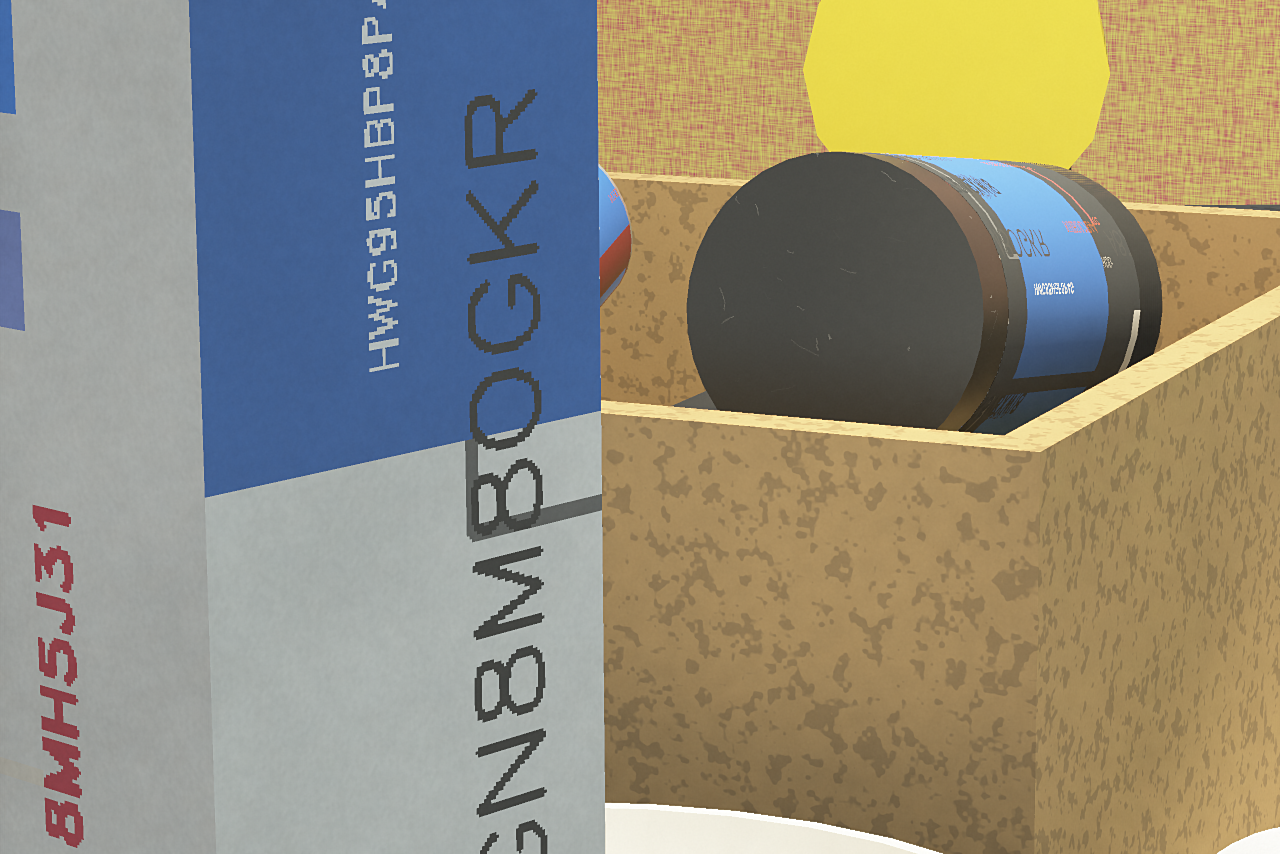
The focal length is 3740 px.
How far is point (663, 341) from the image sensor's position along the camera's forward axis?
1029 mm

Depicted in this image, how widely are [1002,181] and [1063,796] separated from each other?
6.53 inches

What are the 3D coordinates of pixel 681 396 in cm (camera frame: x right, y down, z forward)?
(1.1, -0.8, 103.0)

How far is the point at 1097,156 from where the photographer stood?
13.964 ft

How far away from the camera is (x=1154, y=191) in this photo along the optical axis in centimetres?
423.6

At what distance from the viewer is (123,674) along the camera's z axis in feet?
1.305

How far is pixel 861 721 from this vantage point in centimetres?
70.1

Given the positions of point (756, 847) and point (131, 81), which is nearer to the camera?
point (131, 81)

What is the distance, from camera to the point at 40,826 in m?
0.412

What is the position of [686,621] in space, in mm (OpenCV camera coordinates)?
(9, 37, 713)

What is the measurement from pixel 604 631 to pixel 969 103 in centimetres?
49.7

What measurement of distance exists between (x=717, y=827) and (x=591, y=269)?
0.880ft

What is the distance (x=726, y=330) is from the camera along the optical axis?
788 millimetres

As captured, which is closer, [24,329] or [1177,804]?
[24,329]

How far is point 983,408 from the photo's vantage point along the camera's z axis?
0.784 meters

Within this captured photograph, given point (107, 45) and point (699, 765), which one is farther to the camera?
point (699, 765)

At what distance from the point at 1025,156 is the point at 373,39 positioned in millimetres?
809
